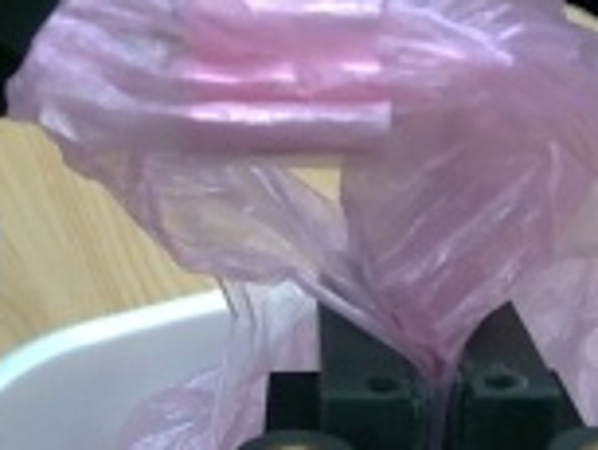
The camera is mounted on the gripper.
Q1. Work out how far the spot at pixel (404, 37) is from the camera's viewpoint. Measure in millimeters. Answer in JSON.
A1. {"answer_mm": 100}

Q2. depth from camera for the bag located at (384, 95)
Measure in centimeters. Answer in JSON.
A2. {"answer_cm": 9.6}

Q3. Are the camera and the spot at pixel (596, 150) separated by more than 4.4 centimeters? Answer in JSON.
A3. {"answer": true}

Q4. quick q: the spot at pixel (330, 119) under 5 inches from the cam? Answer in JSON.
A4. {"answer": true}

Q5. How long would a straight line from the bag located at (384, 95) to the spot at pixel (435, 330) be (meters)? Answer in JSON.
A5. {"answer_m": 0.029}

